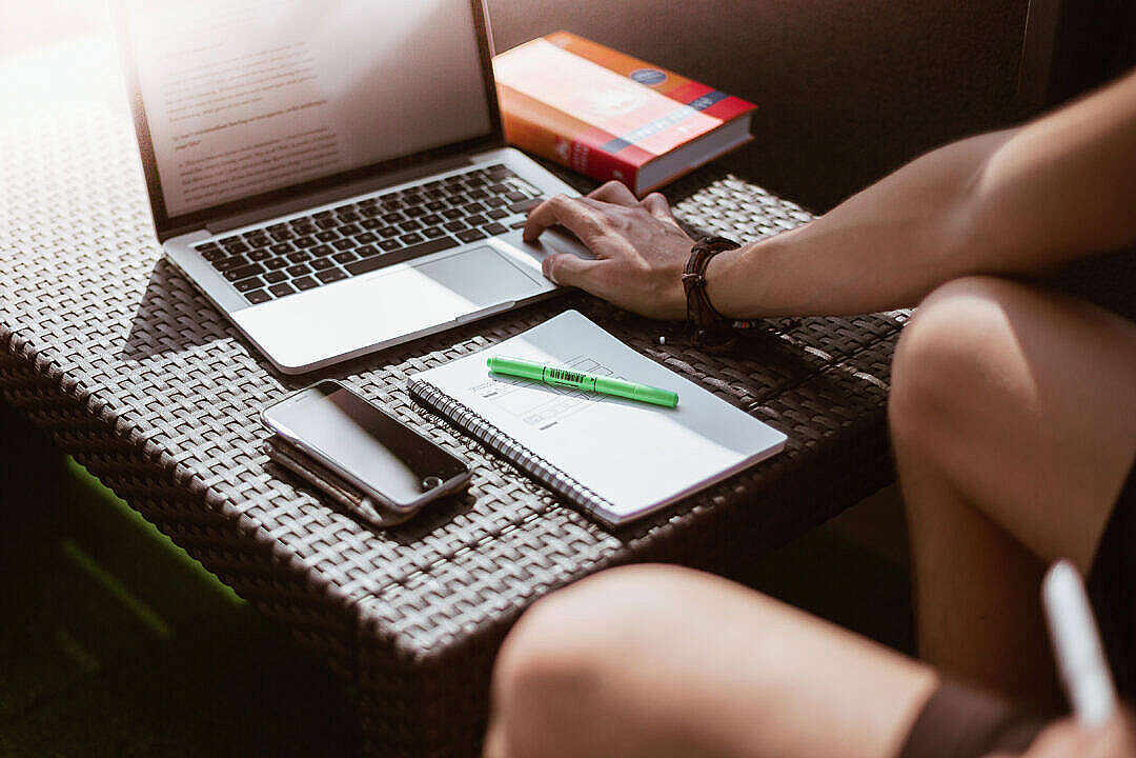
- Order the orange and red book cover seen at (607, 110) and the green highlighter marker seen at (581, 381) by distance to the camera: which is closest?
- The green highlighter marker sits closer.
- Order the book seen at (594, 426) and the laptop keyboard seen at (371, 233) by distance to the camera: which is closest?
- The book sits closer.
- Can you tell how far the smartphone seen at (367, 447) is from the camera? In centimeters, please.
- 104 cm or so.
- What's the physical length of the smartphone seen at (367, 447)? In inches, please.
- It's 5 in long.
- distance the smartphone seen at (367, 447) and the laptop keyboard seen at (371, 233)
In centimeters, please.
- Roughly 29 cm.
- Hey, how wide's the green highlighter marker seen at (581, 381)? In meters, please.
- Around 0.01 m across.
